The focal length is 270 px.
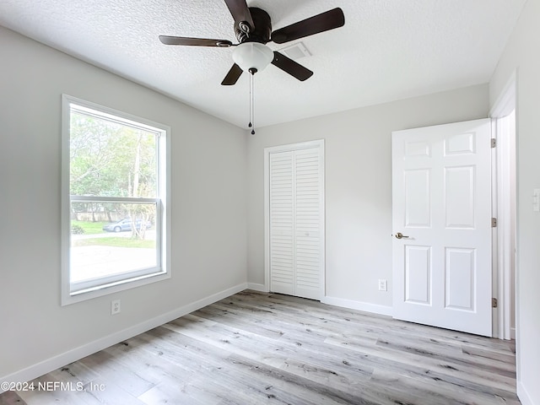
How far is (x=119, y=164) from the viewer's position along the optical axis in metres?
2.59

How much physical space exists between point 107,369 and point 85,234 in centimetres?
110

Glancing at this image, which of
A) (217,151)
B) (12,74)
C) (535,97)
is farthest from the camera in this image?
(217,151)

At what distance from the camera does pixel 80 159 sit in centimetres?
229

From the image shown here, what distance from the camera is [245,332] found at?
8.87 feet

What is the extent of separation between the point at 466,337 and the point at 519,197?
1562mm

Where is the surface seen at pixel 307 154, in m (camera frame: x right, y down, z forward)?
(0.52, -0.66, 3.71)

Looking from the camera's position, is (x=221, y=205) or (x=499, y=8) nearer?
(x=499, y=8)

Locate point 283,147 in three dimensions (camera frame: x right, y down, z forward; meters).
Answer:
(0.20, -0.79, 3.87)

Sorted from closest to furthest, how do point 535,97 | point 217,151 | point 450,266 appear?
1. point 535,97
2. point 450,266
3. point 217,151

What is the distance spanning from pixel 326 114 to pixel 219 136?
1.47 m

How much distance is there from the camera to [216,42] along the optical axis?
154 centimetres

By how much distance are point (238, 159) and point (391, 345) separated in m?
2.97

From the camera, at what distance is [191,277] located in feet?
10.7

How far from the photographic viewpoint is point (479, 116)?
8.87 feet

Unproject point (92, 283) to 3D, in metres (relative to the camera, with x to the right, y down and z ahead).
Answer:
(-1.55, 0.71, 2.35)

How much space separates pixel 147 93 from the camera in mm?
2771

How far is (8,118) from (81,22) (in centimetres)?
83

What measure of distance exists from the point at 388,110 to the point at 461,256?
1760 millimetres

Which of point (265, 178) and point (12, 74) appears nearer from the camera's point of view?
point (12, 74)

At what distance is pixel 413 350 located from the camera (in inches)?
91.7

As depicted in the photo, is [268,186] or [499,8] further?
[268,186]

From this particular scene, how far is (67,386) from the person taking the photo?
188 cm
